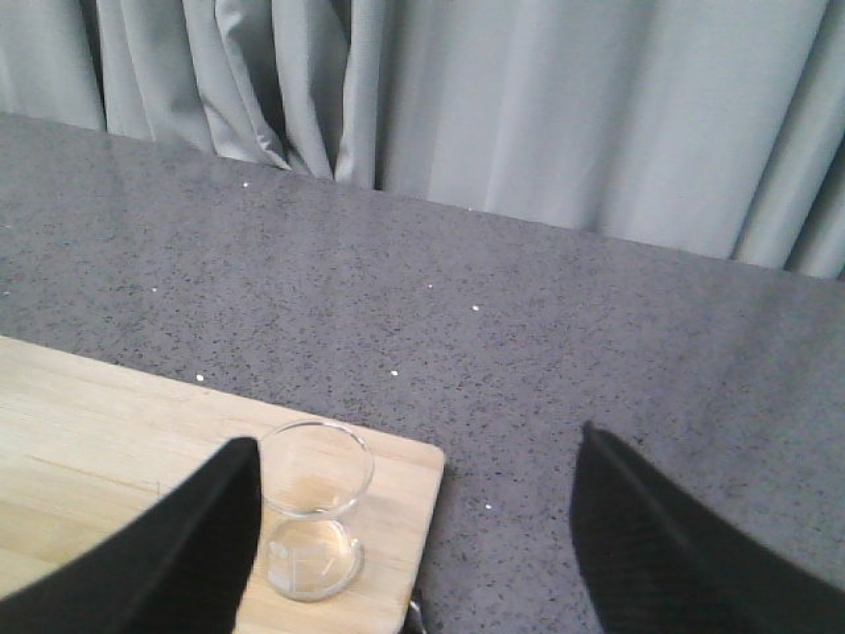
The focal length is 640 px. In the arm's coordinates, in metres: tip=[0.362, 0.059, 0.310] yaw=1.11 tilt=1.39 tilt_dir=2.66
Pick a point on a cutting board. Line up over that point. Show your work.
Cutting board: at (98, 436)
Where the gripper would land: below the image
Gap right in the image ≈ -0.153 m
Gap up in the image ≈ 0.167 m
Image right, in the arm's axes = (cos(yaw), sin(yaw)) = (cos(1.11), sin(1.11)) = (0.445, 0.896)
Image up, in the arm's axes = (-sin(yaw), cos(yaw)) = (-0.896, 0.445)
Move = gap right * image right + gap up * image up = -0.153 * (0.445, 0.896) + 0.167 * (-0.896, 0.445) = (-0.218, -0.063) m
Goal = tip + move = (0.362, 0.059) + (-0.218, -0.063) = (0.144, -0.004) m
Length of the move = sqrt((-0.218)^2 + (-0.063)^2) = 0.227 m
Lined up before moving (within 0.02 m)? 0.227 >= 0.02, so no
